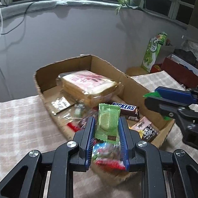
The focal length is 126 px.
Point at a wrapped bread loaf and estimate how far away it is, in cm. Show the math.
Position in the image: (88, 84)
Edge pixels: (60, 77), (111, 97)
Span in the image = sqrt((111 - 60)^2 + (97 - 77)^2) = 55 px
True span ≈ 11.2 cm
Depth = focal length * true span / span in the image = 126 * 11.2 / 55 = 25.7 cm
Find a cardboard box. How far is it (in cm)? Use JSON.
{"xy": [125, 76], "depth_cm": 27.0}
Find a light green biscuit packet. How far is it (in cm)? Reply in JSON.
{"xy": [107, 123], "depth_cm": 11.7}
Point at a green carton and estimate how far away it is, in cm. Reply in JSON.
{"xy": [153, 52], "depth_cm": 82.5}
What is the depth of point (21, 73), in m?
0.557
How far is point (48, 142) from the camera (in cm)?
18.4
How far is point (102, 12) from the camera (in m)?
0.560
